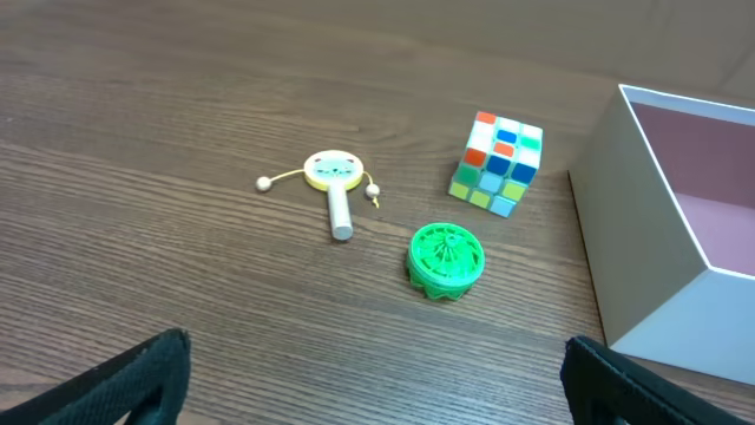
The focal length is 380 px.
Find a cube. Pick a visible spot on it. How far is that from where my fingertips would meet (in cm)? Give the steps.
Where the fingertips would meet: pixel (375, 349), depth: about 9.5 cm
Cube: pixel (499, 164), depth: about 29.2 cm
Forward = object depth - fingertip depth = 29.2 - 9.5 = 19.7 cm
Right of the fingertips: about 9.3 cm
Down from the fingertips: about -7.1 cm
Distance = sqrt(forward^2 + right^2 + down^2) = sqrt(19.7^2 + 9.3^2 + (-7.1)^2) = 22.9 cm
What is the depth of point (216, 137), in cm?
35.7
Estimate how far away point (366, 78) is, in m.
0.464
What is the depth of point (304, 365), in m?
0.221
